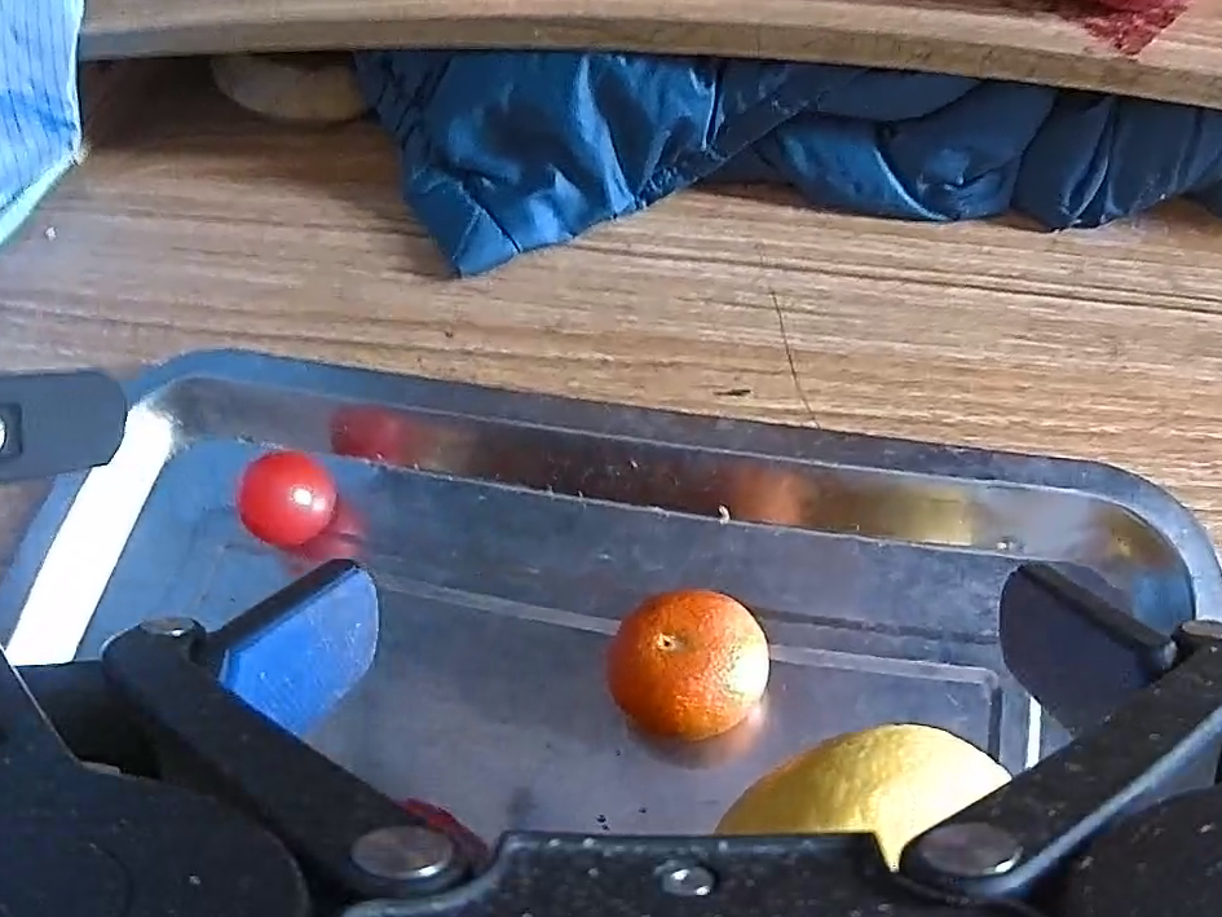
- Were this image turned on its side counterclockwise, would the lemon be shown below or above the small orange at (687, 666)?
- Above.
- To push the small orange at (687, 666) away from the lemon, which side of the small orange at (687, 666) does my hand go on, left or right, from the camera's view?
- Right.
